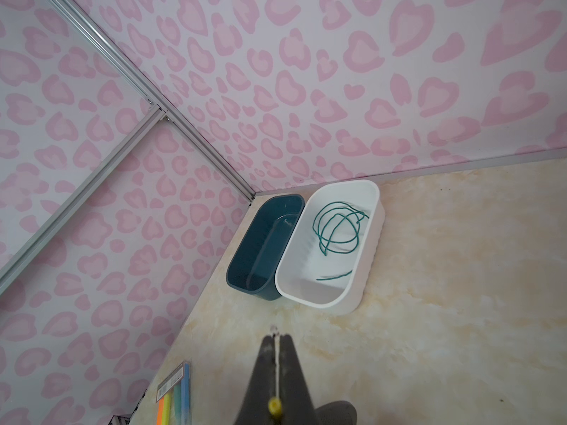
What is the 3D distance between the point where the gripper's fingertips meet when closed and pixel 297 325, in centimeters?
38.4

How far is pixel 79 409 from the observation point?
1.904 ft

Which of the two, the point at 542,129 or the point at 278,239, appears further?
the point at 278,239

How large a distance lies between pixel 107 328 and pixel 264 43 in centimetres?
75.8

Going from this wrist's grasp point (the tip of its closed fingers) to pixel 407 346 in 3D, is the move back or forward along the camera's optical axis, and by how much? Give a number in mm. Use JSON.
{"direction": "forward", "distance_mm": 233}

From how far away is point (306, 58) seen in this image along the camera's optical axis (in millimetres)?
437

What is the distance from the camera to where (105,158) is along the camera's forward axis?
1.967 ft

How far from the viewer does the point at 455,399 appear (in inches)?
10.69

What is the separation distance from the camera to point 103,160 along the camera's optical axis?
1.956ft

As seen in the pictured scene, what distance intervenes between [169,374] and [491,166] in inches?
30.36

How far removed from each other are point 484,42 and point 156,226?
2.613 ft

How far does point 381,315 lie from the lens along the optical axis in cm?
37.0

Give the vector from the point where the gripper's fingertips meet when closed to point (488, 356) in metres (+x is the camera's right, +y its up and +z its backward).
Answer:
(0.235, -0.101, -0.181)

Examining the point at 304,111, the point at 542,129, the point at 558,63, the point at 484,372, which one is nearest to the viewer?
the point at 484,372

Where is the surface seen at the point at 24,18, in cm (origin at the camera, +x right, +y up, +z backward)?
(-59.2, 41.5, -52.4)

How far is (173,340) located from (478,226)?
822mm

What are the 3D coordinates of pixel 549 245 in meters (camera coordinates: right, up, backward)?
(0.323, -0.038, -0.301)

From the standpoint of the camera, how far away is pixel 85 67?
0.60m

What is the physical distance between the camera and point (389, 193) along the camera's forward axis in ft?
1.62

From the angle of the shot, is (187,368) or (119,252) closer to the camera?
(187,368)

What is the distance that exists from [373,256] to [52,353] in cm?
76.3

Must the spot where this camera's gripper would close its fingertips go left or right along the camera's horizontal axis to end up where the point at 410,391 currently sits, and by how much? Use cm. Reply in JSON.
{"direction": "right", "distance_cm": 16.0}

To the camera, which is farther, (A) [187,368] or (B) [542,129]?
(A) [187,368]

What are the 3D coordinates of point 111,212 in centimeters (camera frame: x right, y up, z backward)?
(-47.2, 0.0, -63.4)

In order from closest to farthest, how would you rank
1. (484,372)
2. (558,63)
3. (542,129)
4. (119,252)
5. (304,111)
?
(484,372) < (558,63) < (542,129) < (304,111) < (119,252)

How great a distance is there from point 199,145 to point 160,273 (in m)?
0.40

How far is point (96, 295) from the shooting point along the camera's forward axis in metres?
0.61
